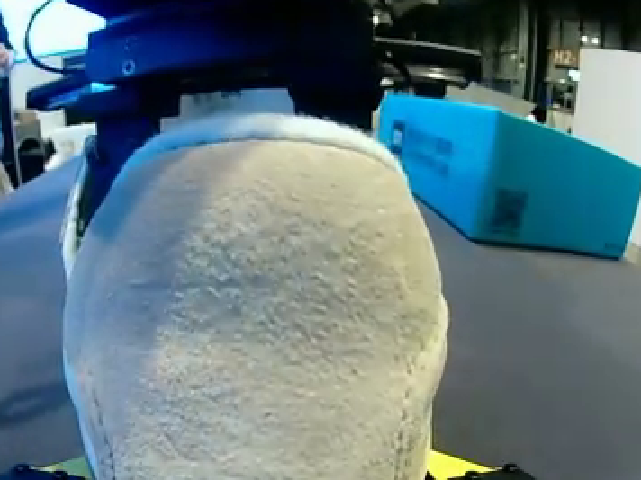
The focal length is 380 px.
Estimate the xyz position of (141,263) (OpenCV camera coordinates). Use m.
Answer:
(-0.030, 0.003, 0.058)

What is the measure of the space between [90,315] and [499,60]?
736.2 cm

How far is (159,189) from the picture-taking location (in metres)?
0.060

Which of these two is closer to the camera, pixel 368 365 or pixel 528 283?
pixel 368 365

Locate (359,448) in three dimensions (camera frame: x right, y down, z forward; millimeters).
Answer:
(7, 35, 57)

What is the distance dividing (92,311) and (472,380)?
0.187 m

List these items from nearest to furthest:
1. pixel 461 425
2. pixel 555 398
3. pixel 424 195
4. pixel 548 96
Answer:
pixel 461 425 < pixel 555 398 < pixel 424 195 < pixel 548 96

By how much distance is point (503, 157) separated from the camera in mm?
348

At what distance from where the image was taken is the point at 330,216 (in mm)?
63

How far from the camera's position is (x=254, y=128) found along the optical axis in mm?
64

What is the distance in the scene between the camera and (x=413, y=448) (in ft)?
0.209

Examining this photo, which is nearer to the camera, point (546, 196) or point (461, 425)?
point (461, 425)

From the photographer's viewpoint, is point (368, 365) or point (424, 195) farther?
point (424, 195)

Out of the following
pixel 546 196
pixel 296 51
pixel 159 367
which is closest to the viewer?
pixel 159 367

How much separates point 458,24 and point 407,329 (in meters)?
7.472

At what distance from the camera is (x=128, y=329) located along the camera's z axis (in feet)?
0.183

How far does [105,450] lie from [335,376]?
44mm

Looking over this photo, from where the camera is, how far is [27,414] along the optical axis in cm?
12.0

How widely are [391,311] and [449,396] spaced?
0.439ft

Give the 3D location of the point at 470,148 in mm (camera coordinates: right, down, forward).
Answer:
(164, -104, 383)

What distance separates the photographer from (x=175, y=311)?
56 mm

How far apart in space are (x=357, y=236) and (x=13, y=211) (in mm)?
529

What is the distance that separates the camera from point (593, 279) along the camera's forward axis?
0.345m
